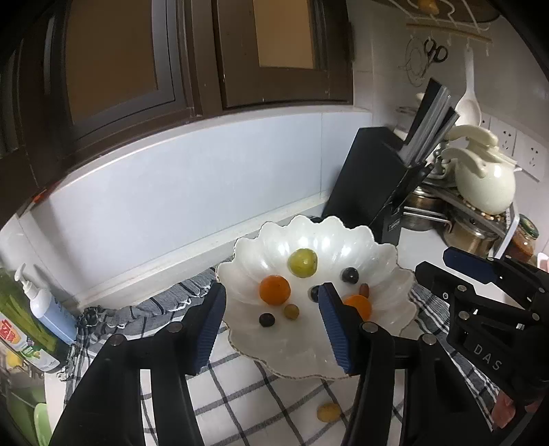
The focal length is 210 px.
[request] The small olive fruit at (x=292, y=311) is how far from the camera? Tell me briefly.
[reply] Looks like 28.6 cm.
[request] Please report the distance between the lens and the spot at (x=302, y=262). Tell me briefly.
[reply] Roughly 33.1 cm.
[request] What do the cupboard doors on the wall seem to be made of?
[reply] Their frames look like dark wood.
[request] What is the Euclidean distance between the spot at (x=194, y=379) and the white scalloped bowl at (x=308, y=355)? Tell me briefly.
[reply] 16.1 cm
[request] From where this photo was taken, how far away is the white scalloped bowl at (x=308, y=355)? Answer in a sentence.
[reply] It's roughly 24.4 cm from the lens.
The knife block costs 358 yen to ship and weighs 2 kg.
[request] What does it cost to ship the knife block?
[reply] 358 yen.
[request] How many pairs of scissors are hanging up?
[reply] One pair.
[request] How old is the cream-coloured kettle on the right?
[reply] I can't tell its age from the photo.
